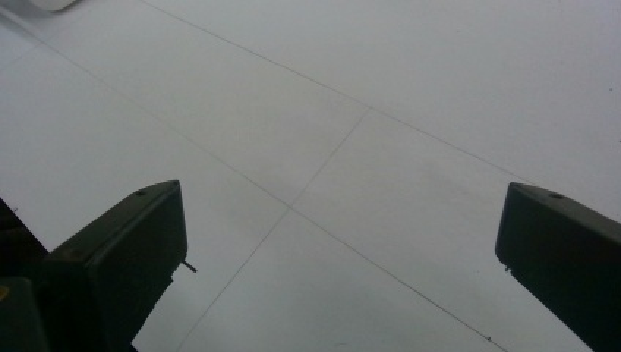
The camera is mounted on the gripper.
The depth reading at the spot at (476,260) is 17.1 centimetres.
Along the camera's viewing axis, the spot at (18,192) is 22.3 centimetres out.
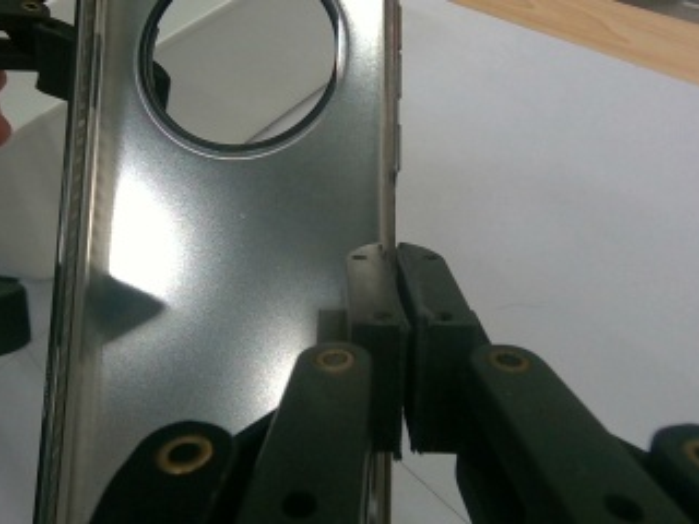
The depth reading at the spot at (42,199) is 23.8 centimetres.
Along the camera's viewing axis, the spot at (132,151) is 12.9 centimetres out.
